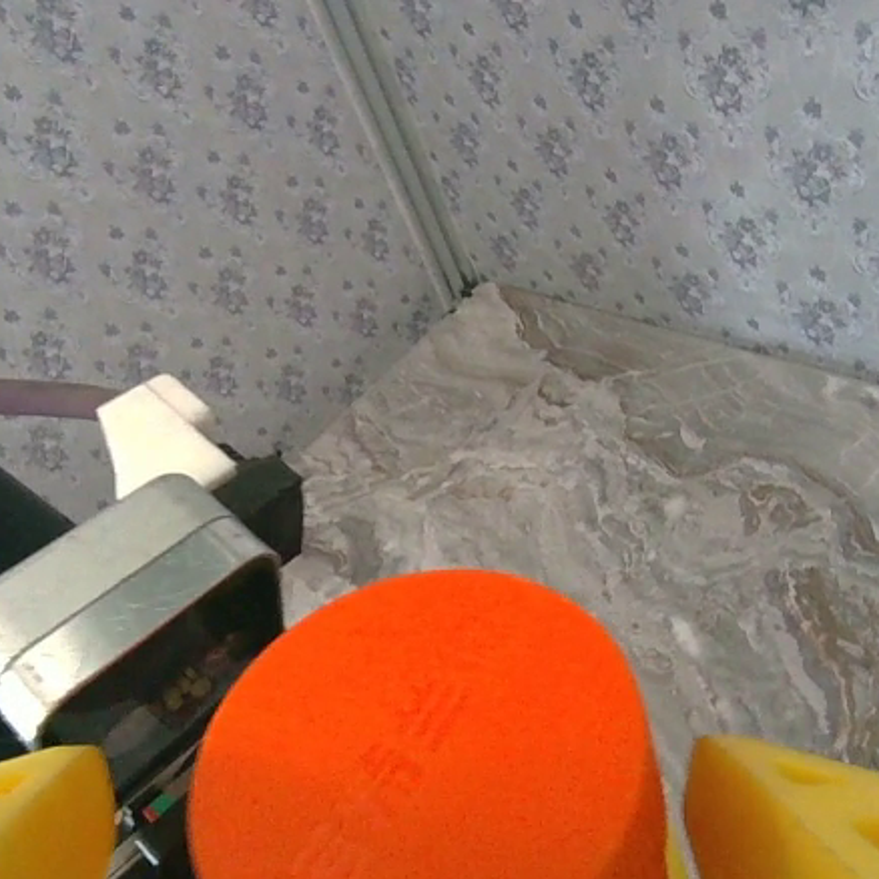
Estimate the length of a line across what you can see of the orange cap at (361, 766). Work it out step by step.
Physical size ≈ 4.7 cm
Opposite edges: (195, 766), (657, 766)
Size in pixels = 657 - 195 = 462 px
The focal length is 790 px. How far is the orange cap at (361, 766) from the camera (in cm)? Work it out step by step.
Distance = focal length * physical size / size in pixels = 790 * 4.7 / 462 = 8.0 cm
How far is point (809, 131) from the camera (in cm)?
50.9
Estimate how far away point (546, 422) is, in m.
0.711
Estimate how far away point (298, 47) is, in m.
0.733
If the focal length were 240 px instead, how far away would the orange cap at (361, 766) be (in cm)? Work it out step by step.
Distance = focal length * physical size / size in pixels = 240 * 4.7 / 462 = 2.4 cm
